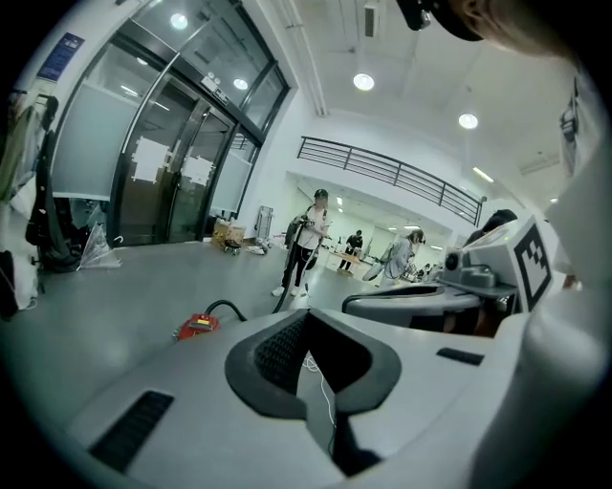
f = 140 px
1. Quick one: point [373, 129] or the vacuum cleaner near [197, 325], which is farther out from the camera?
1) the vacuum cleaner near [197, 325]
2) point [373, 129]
2
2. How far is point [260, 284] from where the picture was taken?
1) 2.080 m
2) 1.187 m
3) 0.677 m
1
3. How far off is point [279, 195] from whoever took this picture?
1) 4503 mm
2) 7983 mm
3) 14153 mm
1
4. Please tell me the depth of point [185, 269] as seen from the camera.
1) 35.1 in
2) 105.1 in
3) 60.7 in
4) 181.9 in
3
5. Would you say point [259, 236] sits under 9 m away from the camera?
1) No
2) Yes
2
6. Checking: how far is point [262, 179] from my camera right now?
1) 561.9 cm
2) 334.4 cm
2
